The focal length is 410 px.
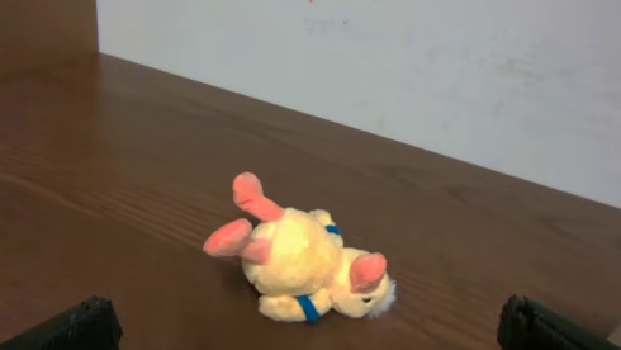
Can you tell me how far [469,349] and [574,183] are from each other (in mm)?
376

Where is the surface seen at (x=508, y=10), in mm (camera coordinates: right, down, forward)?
(240, -199, 498)

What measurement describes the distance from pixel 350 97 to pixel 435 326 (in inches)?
14.41

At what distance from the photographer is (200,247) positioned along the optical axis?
13.76 inches

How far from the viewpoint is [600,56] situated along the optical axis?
0.49 metres

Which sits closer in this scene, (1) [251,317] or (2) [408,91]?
(1) [251,317]

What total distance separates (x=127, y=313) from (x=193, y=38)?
471 mm

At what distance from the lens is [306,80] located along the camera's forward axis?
61.2 centimetres

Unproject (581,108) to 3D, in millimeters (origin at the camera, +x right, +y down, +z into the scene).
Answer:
(345, -85, 525)

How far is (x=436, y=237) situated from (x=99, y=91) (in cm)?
48.3

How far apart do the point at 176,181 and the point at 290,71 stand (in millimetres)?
270

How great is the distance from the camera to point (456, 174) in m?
0.56

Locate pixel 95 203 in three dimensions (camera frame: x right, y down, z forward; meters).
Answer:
(-0.196, 0.026, 0.371)

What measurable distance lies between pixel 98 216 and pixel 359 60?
1.276 feet

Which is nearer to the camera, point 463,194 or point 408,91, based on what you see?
point 463,194

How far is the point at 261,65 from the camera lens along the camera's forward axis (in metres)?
0.62

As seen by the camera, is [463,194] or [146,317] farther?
[463,194]

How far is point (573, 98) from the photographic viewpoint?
0.52 m

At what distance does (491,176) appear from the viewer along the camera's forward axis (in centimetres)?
57.6

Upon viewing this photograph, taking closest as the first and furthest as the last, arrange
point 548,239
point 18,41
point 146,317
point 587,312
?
point 146,317 < point 587,312 < point 548,239 < point 18,41

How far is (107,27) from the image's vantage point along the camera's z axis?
66.8 cm

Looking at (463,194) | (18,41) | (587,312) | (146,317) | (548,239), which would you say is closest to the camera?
(146,317)

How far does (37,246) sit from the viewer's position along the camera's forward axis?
1.032 ft
